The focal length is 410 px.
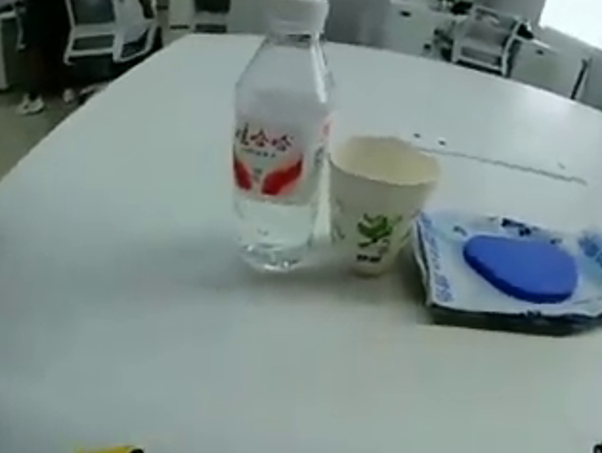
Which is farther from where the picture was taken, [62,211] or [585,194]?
[585,194]

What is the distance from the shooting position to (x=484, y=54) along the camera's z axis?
289.1 cm

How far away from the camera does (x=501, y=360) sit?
225 mm

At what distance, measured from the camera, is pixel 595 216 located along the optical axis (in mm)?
397

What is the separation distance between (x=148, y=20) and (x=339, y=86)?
237.6 cm

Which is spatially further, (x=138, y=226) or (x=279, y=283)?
(x=138, y=226)

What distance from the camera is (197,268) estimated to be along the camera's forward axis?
0.274 meters

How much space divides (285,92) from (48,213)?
252 mm

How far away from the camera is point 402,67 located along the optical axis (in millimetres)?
810

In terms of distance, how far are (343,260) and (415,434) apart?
0.138 m

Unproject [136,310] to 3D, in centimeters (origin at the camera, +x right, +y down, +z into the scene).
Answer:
(-10.7, 5.0, 24.0)

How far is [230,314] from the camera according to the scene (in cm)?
24.4

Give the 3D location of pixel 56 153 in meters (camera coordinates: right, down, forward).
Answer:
(-0.286, -0.091, 0.403)

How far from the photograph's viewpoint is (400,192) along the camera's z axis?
23.3 cm

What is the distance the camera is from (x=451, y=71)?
0.872 m

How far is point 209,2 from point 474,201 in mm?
2473

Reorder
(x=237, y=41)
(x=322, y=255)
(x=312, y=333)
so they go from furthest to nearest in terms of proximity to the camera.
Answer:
(x=237, y=41), (x=322, y=255), (x=312, y=333)

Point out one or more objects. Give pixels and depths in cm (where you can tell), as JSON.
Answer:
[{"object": "white table", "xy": [130, 301], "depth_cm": 24.6}, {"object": "clear water bottle", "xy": [278, 136]}, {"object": "thin white strip", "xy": [501, 161], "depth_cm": 47.6}, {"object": "paper cup", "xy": [379, 203], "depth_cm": 23.9}]
